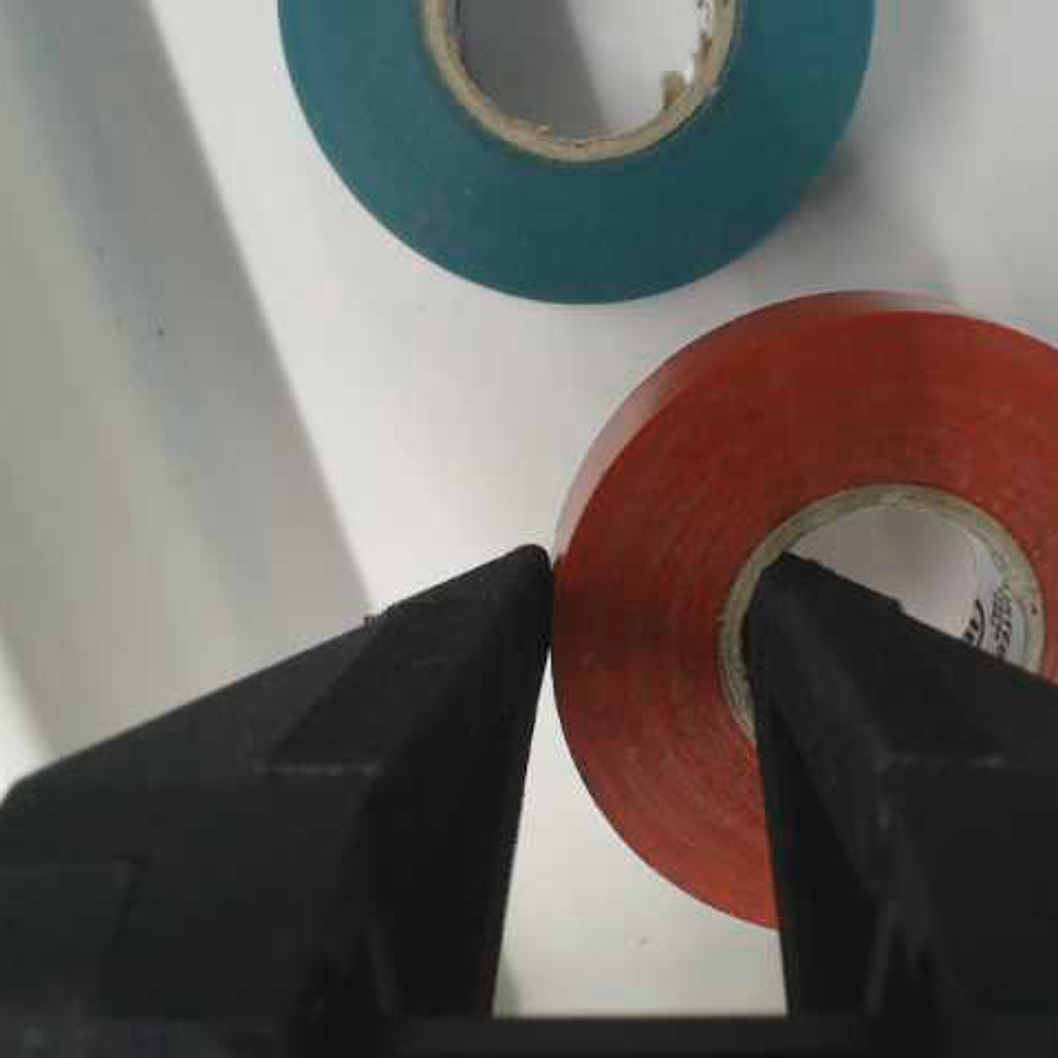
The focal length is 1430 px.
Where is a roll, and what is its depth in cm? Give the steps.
Position in the image: (530, 210)
Edges: (325, 150), (829, 150)
Size in the image = 829 − 325 = 504 px
Physical size ≈ 6.2 cm
Distance from the camera = focal length × physical size / size in the image = 1430 × 6.2 / 504 = 17.6 cm
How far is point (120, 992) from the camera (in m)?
0.08
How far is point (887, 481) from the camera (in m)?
0.14
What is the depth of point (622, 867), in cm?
21.0
